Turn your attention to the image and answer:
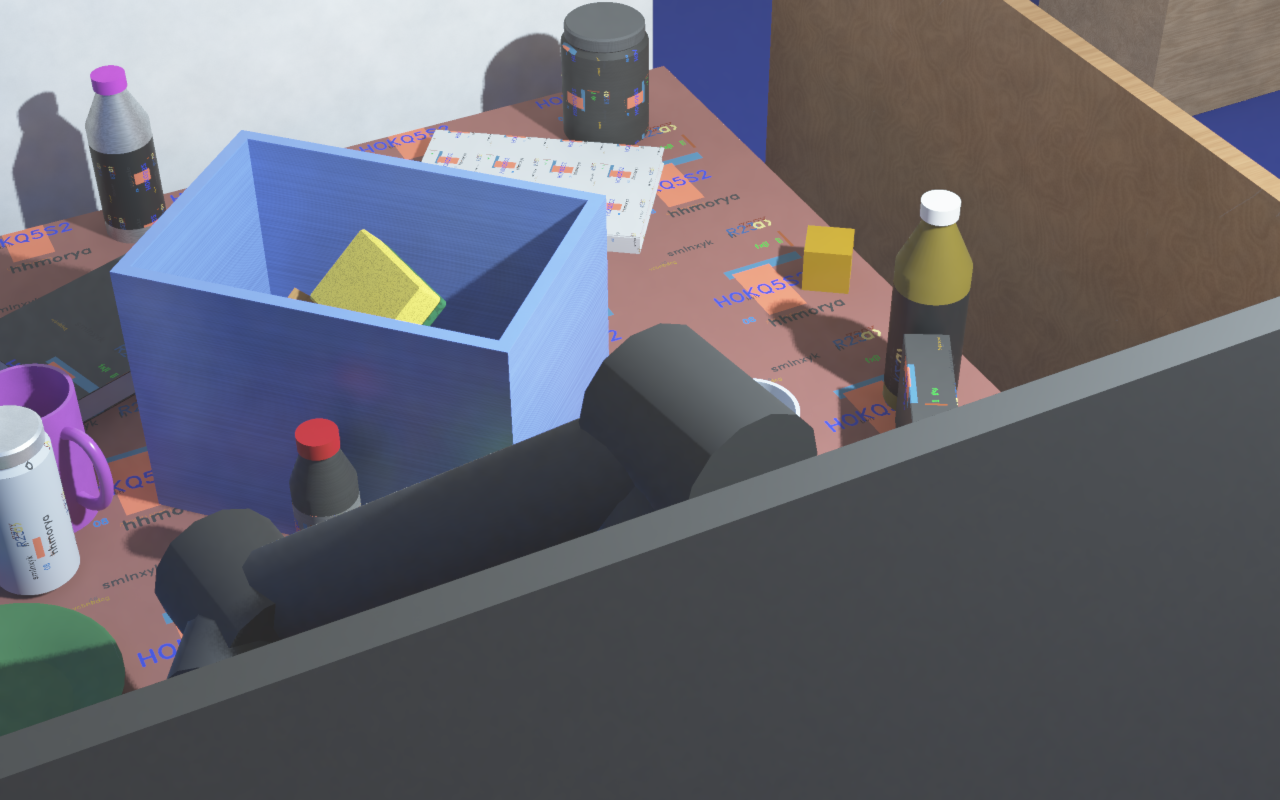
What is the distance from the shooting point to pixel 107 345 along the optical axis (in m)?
1.632

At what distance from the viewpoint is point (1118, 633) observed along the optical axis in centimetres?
99.6

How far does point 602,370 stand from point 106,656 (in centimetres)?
52.2

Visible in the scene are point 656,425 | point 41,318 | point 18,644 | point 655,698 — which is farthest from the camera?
point 41,318

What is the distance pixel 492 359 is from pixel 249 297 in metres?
0.181

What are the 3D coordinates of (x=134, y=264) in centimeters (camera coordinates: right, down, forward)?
(-35.8, -9.6, 138.8)

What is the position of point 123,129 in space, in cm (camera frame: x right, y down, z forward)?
(-45.3, -23.7, 172.2)

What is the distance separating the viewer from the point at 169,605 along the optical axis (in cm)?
122.4

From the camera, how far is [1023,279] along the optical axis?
5.872 feet

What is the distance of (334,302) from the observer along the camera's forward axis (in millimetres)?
1434

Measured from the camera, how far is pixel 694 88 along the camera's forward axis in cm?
332.8

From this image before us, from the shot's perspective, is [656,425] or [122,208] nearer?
[656,425]

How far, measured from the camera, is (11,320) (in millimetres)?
1659

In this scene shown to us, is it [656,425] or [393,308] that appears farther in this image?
[393,308]

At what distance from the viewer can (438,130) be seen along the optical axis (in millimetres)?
1908

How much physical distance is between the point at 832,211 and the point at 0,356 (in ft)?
2.903

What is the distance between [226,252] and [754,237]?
509 millimetres
